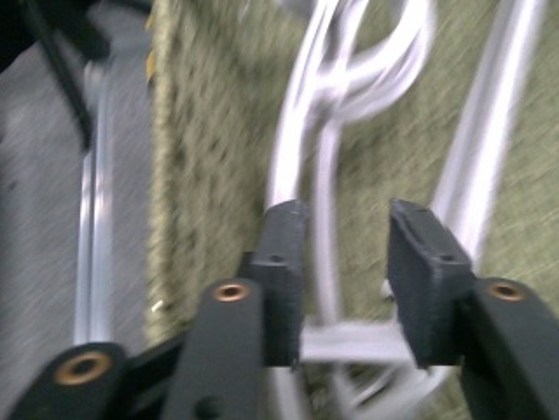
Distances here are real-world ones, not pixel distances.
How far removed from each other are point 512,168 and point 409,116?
66mm

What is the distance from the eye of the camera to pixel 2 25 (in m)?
1.05

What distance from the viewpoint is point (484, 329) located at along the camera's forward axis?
0.202 feet

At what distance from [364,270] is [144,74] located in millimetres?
1126

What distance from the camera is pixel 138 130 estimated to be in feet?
3.52

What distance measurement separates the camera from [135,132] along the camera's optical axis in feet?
3.52

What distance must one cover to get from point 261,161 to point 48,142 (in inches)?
43.42

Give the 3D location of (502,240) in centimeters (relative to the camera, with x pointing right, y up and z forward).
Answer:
(11.7, -1.6, 19.1)

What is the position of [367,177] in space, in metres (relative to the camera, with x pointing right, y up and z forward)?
(0.052, 0.019, 0.221)

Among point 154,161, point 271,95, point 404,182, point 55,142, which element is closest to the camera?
point 154,161

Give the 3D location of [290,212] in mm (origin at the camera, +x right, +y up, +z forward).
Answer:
(3, -1, 104)

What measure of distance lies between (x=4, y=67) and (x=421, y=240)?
1.39 meters

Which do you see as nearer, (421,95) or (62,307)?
(421,95)

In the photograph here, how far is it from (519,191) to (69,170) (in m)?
1.12

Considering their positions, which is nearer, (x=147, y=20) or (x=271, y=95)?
(x=271, y=95)

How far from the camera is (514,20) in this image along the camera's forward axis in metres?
0.23

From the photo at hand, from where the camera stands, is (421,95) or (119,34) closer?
(421,95)

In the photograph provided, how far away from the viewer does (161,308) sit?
3.65 inches

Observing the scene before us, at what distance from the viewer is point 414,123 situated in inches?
8.88

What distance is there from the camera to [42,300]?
941 mm

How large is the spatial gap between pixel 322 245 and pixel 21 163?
1179mm

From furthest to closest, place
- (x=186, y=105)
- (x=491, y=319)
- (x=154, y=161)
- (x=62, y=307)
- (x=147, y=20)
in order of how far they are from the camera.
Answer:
1. (x=147, y=20)
2. (x=62, y=307)
3. (x=186, y=105)
4. (x=154, y=161)
5. (x=491, y=319)

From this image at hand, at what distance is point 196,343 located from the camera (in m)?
0.06
